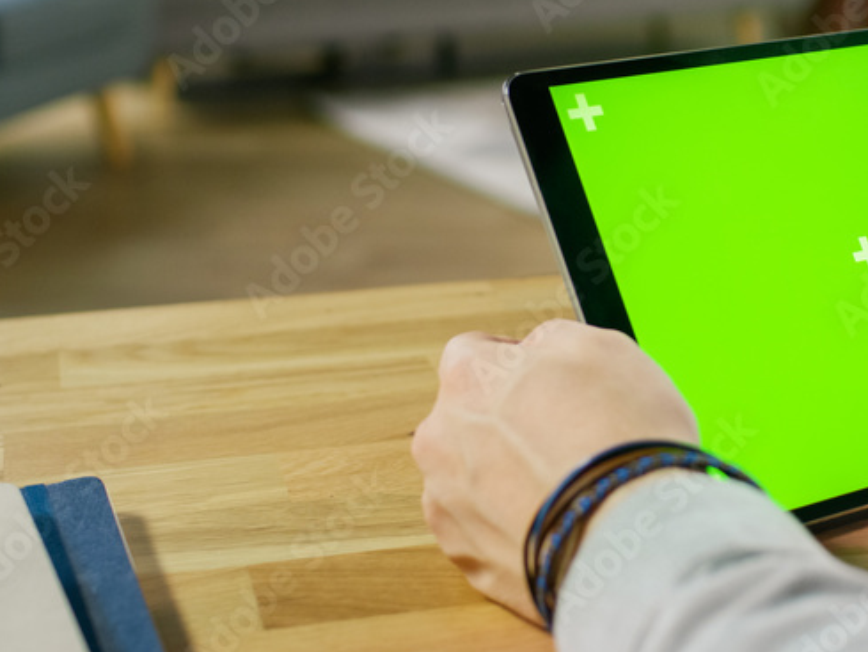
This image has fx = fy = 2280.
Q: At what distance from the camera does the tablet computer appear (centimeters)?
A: 92.5 centimetres
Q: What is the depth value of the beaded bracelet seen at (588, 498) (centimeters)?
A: 85.8 centimetres
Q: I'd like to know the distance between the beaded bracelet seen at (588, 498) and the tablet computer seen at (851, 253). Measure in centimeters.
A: 15.2 centimetres
